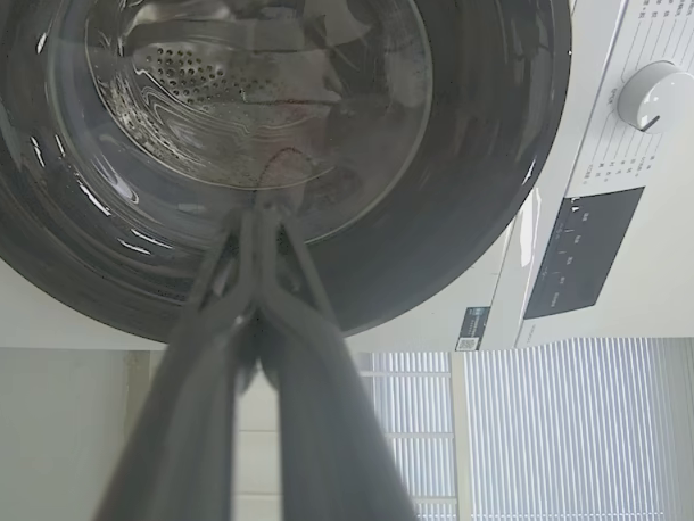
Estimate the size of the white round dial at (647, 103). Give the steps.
Actual size ~ 5.8 cm
Endpoints: (634, 128), (670, 62)
Size in the image = sqrt((670 - 634)**2 + (128 - 62)**2) = 75 px
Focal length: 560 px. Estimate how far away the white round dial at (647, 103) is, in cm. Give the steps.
Distance from the camera = focal length * actual size / size in the image = 560 * 5.8 / 75 = 43.3 cm
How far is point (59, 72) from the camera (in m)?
0.457
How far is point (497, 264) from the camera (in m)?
0.539
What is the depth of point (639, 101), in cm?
44.0
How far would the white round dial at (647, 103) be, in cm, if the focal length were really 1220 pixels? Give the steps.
Distance from the camera = focal length * actual size / size in the image = 1220 * 5.8 / 75 = 94.3 cm
